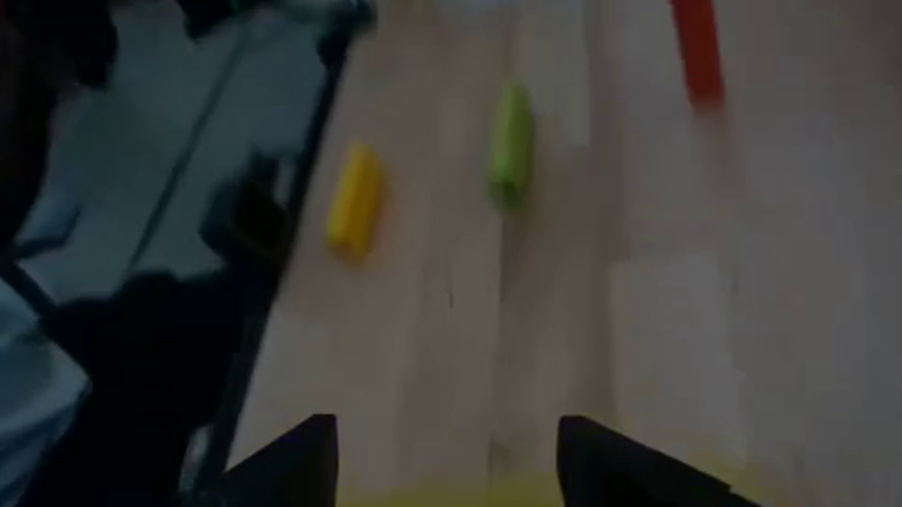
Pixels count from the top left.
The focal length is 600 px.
Input: Ignoring left-right and up-down, how far ahead of the fingers along the gripper's axis is the red bar block at [693, 32]? Measure in inches.
Output: About 7.3 in, forward only.
Input: Should the end effector go left or right so it's aligned with the yellow block at [362, 181]?
Output: Pretty sure it's left.
Input: Is the tool tip left of the red bar block at [693, 32]?
Output: Yes.
Input: What distance along the pointing axis separates the jaws from the yellow block at [362, 181]? Measure in inches.
Output: 11.1 in from the fingertips.
